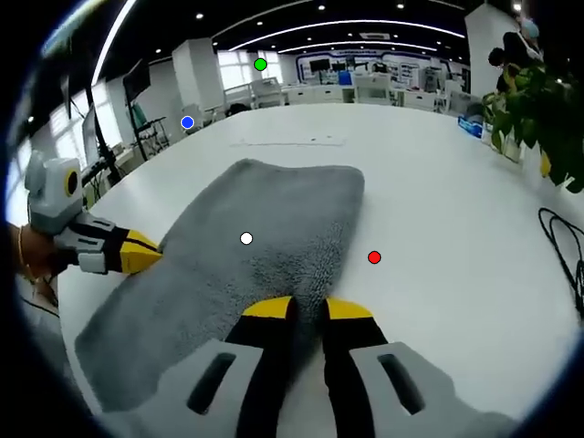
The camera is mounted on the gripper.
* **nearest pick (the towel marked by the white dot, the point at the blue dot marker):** towel marked by the white dot
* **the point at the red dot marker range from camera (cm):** 14.9
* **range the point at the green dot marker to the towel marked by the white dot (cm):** 705.1
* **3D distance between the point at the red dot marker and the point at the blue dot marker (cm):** 379.2
